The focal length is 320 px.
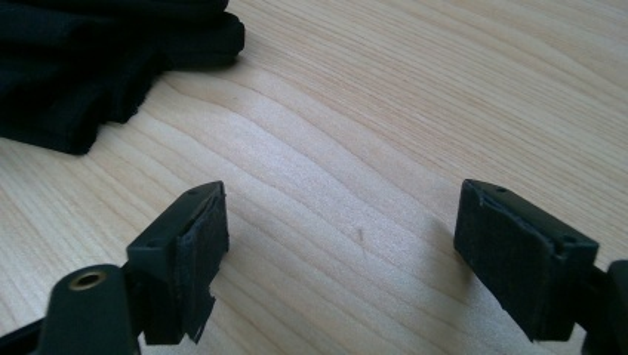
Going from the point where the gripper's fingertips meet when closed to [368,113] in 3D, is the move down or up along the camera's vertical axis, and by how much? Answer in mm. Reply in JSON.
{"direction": "up", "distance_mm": 33}

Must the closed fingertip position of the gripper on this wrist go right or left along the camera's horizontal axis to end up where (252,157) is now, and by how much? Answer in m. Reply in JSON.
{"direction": "left", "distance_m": 0.031}

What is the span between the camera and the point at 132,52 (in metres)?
0.128

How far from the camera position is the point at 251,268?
3.93 inches

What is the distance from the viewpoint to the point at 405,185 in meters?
0.115

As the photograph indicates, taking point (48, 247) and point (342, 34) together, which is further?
point (342, 34)

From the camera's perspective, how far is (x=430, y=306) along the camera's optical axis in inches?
3.72

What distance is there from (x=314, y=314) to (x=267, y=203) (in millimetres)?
39

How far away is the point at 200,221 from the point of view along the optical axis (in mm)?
69

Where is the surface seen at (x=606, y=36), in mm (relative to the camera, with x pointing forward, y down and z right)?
(155, -68, 142)

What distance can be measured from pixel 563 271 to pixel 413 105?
8.8 cm

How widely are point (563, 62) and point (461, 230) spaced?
0.113 m

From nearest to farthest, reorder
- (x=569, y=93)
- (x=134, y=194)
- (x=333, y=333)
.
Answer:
(x=333, y=333) < (x=134, y=194) < (x=569, y=93)

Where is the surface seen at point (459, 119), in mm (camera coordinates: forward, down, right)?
(130, -24, 59)

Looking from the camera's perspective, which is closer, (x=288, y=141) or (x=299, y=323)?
(x=299, y=323)

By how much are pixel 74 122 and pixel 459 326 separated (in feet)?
0.467

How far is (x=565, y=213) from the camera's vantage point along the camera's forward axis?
110 mm

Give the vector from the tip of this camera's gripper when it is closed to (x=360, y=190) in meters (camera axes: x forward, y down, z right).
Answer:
(0.001, -0.002, 0.008)

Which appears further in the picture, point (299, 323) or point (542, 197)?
point (542, 197)

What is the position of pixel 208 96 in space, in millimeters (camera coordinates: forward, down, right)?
(135, -34, -44)

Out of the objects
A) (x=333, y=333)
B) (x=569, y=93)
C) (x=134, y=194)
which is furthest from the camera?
(x=569, y=93)

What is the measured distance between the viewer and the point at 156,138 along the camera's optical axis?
0.407 ft

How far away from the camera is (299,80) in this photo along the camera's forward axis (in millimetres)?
140

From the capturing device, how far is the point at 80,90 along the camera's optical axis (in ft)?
0.384

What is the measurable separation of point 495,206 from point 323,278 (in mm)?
52

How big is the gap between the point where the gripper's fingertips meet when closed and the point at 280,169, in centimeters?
2.3

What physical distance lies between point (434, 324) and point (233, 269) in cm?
6.2
